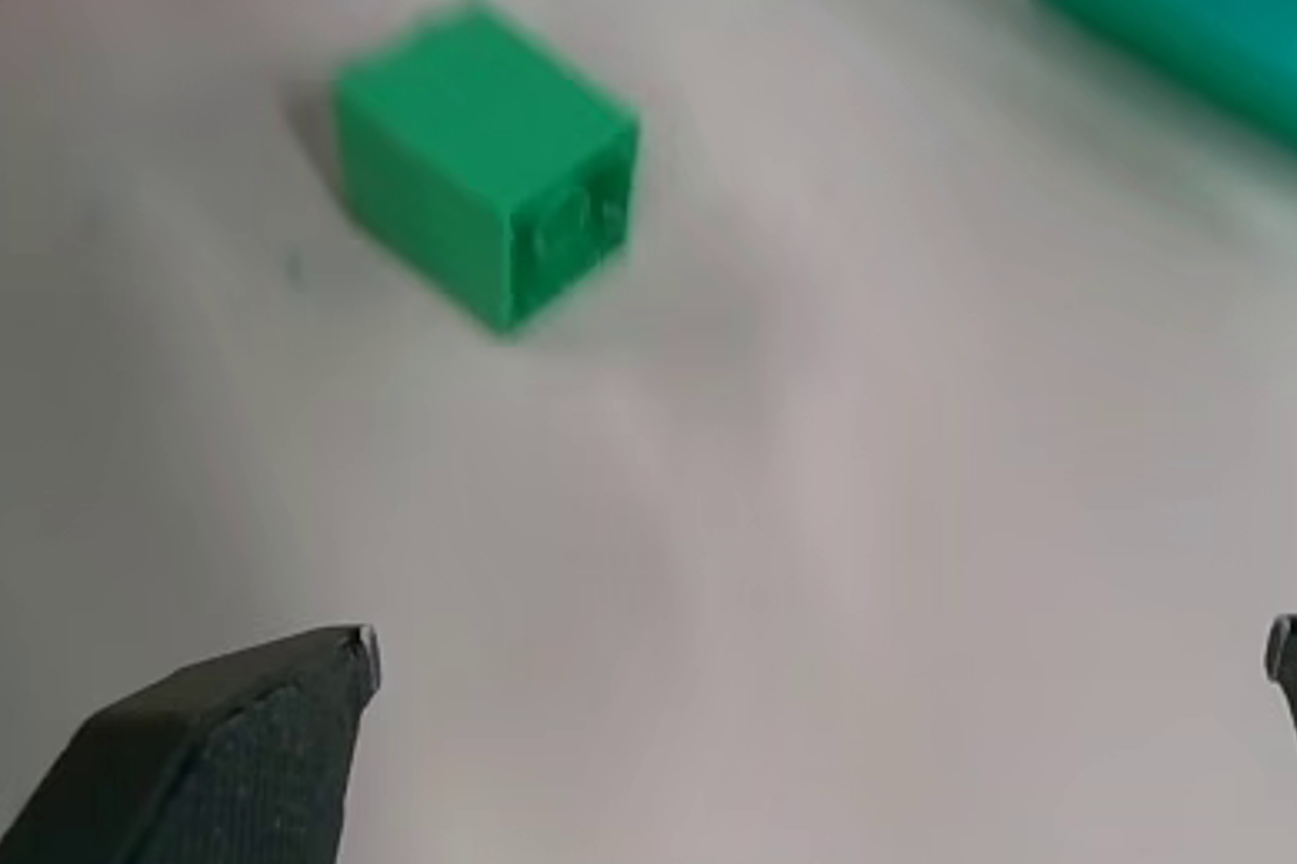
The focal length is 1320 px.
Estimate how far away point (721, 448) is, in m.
0.220
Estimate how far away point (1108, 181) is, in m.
0.267
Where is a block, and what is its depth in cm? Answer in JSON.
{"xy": [491, 161], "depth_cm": 20.1}
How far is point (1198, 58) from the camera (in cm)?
26.8
